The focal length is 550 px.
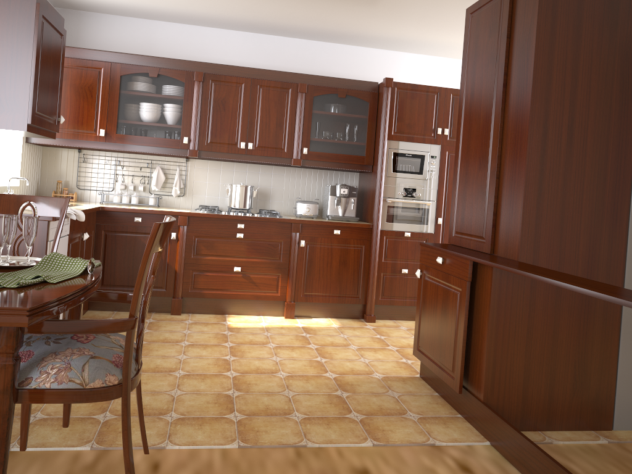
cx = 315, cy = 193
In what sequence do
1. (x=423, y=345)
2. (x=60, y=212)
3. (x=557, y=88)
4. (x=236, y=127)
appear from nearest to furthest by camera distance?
1. (x=60, y=212)
2. (x=557, y=88)
3. (x=423, y=345)
4. (x=236, y=127)

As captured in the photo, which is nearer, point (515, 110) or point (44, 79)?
point (515, 110)

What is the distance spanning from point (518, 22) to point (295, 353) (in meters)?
2.34

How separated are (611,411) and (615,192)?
107 cm

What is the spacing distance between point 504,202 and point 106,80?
3174 mm

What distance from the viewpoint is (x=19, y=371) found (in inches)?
49.0

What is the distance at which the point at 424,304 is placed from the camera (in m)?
3.10

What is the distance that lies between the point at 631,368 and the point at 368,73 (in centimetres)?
336

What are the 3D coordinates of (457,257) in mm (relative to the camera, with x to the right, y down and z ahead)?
(713, 321, 2745)

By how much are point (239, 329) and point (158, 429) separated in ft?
5.54

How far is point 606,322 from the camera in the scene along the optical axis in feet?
8.63

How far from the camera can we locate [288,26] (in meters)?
4.69

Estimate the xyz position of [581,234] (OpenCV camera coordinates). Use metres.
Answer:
(1.27, 0.19, 2.60)

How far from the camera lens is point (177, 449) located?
7.07ft

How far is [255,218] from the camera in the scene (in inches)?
172

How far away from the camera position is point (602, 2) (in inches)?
102

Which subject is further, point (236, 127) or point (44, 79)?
point (236, 127)

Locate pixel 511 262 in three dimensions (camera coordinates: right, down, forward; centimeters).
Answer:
(88, 31, 245)

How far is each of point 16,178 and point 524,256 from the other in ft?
10.4

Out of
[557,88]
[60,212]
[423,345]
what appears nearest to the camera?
[60,212]

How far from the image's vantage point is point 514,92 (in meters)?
2.68

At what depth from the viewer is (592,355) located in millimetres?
2620

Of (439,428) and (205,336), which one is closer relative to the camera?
(439,428)
